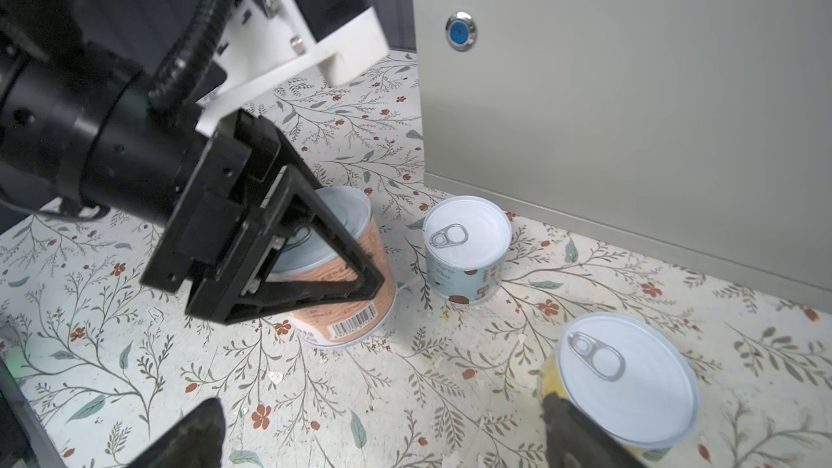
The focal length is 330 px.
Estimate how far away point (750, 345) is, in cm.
25.3
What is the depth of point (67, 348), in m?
0.344
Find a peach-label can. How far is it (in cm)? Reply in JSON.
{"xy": [346, 307], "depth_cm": 18.1}
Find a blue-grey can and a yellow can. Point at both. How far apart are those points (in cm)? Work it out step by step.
Blue-grey can: at (467, 254), depth ≈ 27.0 cm
Yellow can: at (628, 380), depth ≈ 19.8 cm
Offset in the image plane ≈ 10.4 cm
Depth offset = 27.0 - 19.8 = 7.2 cm
Straight-line distance = √(offset in the image plane² + depth offset²) = √(10.4² + 7.2²) = 12.6 cm
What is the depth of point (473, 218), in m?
0.292
